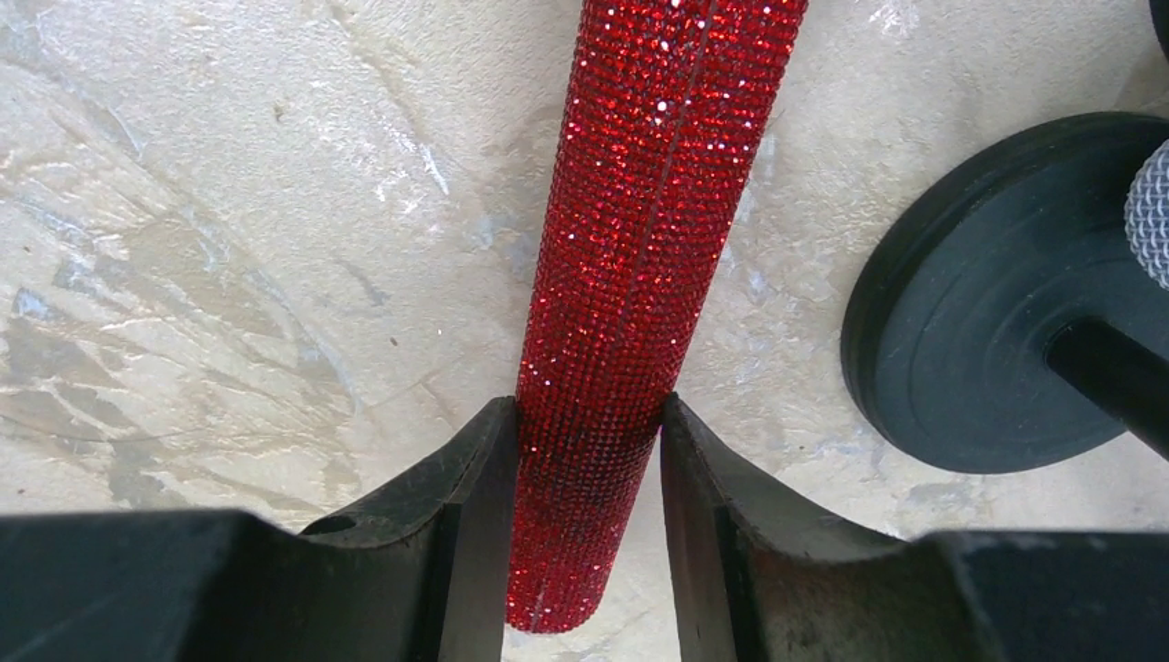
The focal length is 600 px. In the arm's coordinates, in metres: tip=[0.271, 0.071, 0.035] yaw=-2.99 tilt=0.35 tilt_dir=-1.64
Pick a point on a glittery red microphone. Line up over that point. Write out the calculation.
Glittery red microphone: at (648, 207)
Where the gripper would land: (587, 445)
Error right in the picture ≈ 0.011 m
Error up in the picture ≈ 0.062 m
Picture right, in the arm's axes = (cos(yaw), sin(yaw)) = (cos(-2.99), sin(-2.99)) = (-0.989, -0.151)
Picture up, in the arm's axes = (-sin(yaw), cos(yaw)) = (0.151, -0.989)
Move = error right · picture right + error up · picture up = 0.011 · (-0.989, -0.151) + 0.062 · (0.151, -0.989) = (-0.002, -0.063) m
New position = tip + move = (0.271, 0.071) + (-0.002, -0.063) = (0.269, 0.008) m
Length of the move = √((-0.002)² + (-0.063)²) = 0.063 m
Lined up before moving (within 0.02 m)? 0.063 ≥ 0.02, so no
